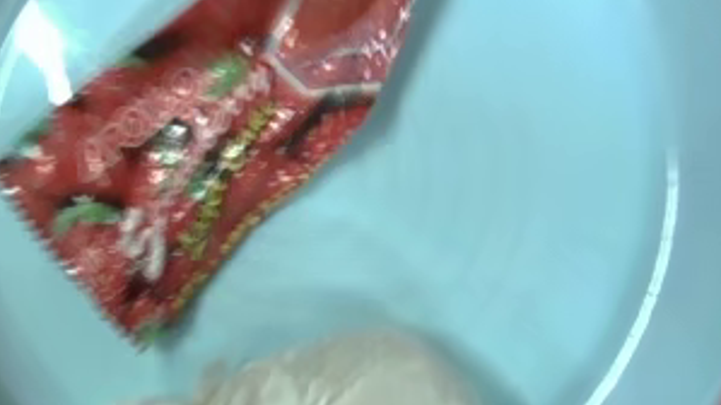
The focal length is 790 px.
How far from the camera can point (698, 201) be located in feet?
0.547

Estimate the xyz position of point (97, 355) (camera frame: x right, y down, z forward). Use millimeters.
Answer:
(-62, 36, 178)

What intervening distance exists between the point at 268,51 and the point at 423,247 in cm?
5.5

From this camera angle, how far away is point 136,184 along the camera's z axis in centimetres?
17.1

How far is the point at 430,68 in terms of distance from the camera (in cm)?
17.9

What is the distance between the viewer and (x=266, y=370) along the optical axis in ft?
0.551

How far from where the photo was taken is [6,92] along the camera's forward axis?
0.179m

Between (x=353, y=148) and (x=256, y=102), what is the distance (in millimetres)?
25

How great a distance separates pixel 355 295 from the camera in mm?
178

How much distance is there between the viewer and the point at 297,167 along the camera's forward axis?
6.83 inches

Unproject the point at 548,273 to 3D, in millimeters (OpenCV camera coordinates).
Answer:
(39, 15, 177)

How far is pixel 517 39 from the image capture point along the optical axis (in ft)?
0.585

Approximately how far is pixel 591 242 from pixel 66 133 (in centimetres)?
11.8

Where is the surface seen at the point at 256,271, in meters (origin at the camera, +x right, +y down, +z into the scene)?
(-0.024, 0.016, 0.179)

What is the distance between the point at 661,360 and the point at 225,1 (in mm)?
115

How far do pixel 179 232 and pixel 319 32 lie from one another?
0.053 m

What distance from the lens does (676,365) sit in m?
0.163

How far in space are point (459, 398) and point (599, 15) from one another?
8.5 centimetres
